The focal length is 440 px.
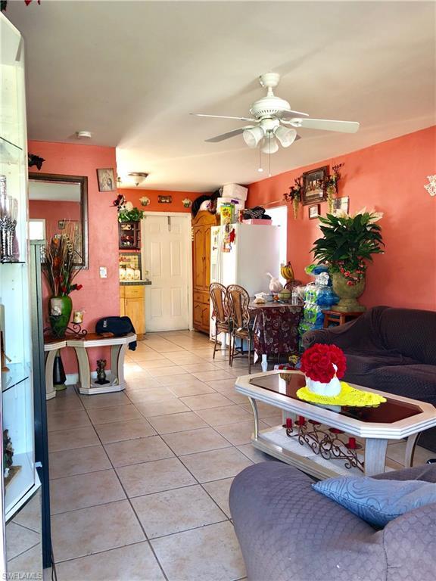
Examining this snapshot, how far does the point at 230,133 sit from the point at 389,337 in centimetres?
232

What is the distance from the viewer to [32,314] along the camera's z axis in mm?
1805

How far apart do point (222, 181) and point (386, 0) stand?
473cm

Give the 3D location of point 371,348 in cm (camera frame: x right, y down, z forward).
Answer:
(140, 53, 406)

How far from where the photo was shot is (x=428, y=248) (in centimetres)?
400

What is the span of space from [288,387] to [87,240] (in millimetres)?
2725

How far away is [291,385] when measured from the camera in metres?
2.95

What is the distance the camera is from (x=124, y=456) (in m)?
2.96

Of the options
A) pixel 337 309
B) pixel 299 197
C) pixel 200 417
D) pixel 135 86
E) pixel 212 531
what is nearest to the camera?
pixel 212 531

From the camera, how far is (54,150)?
14.6 feet

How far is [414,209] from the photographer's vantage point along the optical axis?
13.5ft

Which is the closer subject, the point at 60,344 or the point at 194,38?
the point at 194,38

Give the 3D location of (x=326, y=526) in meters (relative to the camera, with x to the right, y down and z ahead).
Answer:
(0.27, 0.58, 1.09)

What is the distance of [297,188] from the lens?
223 inches

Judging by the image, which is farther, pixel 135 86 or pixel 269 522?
pixel 135 86

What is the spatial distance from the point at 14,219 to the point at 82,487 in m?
1.67

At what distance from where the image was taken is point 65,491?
251cm

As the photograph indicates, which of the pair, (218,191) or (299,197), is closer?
(299,197)

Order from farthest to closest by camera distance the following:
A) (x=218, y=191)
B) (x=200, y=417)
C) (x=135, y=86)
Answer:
(x=218, y=191)
(x=200, y=417)
(x=135, y=86)

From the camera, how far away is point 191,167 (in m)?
5.62

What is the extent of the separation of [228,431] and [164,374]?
1.88 m

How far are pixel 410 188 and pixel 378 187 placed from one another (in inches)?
15.4

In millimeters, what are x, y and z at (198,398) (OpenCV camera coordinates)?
(-183, 1024, 4207)
